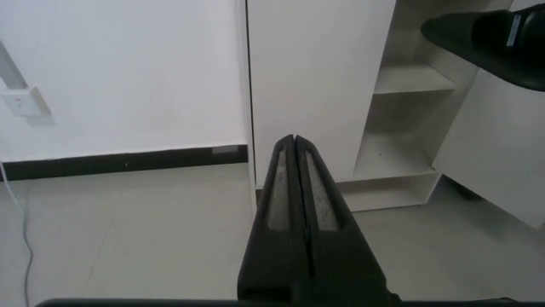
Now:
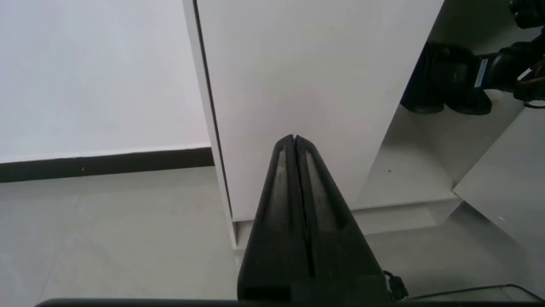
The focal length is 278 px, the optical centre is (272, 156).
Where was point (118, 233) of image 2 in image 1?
[159, 212]
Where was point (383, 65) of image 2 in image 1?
[363, 57]
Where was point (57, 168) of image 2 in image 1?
[107, 163]
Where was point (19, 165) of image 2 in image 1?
[77, 161]
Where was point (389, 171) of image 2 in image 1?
[377, 154]
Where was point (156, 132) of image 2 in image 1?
[191, 132]
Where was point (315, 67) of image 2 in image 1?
[321, 58]
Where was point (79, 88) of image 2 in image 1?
[138, 94]
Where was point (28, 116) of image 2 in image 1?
[94, 117]
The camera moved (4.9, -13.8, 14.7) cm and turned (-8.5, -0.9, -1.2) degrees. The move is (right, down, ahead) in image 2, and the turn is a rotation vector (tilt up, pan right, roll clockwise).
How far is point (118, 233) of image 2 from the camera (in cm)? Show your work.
Match in image 1: (159, 212)
Lens distortion: small
With the camera's turn undone = (159, 212) rotated by (8.5, 0.9, 1.2) degrees = (165, 168)
Parallax in y = 168 - 233 = -65 px
Pixels from centre = 168 - 156 = 12 px
Depth = (focal length × move down - pixels from centre × move ahead) / parallax = (278 × (-13.8) - 12 × 14.7) / (-65) = (-3836.4 - 176.4) / (-65) = -4012.8 / (-65) = 61.7 cm
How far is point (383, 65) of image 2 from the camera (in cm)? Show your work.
Match in image 1: (363, 57)
Lens distortion: small
With the camera's turn undone = (363, 57) rotated by (8.5, 0.9, 1.2) degrees = (377, 9)
Parallax in y = 9 - 65 = -56 px
Pixels from centre = 9 - 156 = -147 px
Depth = (focal length × move down - pixels from centre × move ahead) / parallax = (278 × (-13.8) - (-147) × 14.7) / (-56) = (-3836.4 - (-2160.9)) / (-56) = -1675.5 / (-56) = 29.9 cm
